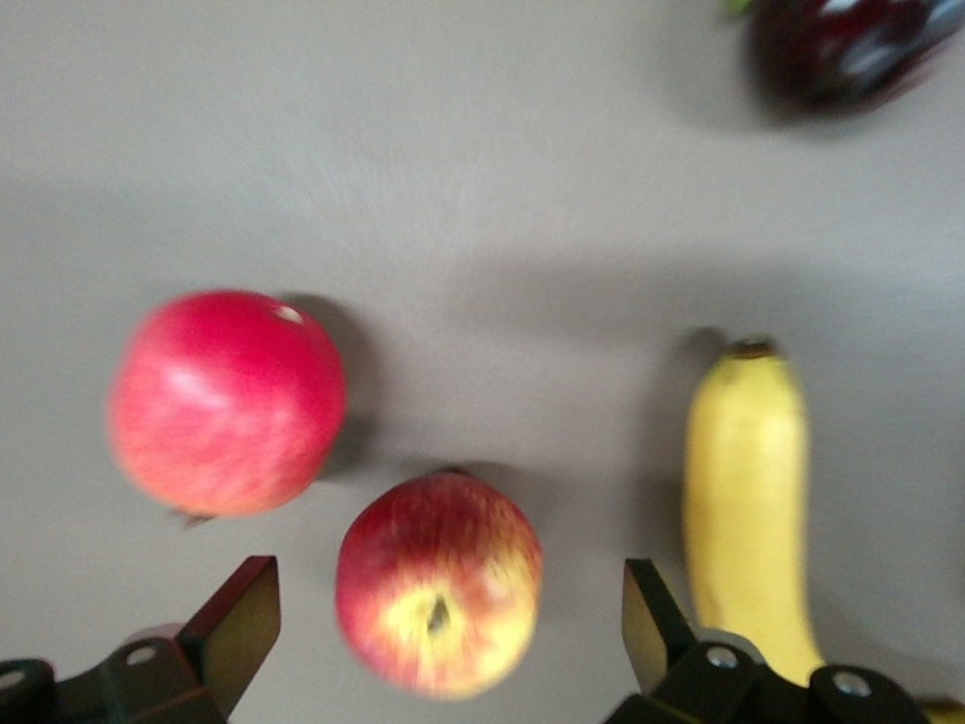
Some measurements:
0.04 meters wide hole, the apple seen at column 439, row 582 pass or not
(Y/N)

N

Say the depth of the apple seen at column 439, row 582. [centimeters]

18 centimeters

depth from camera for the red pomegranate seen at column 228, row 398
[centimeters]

17 centimeters

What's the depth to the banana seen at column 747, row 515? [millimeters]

196 millimeters

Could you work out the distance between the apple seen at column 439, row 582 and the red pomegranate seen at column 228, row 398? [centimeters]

9 centimeters

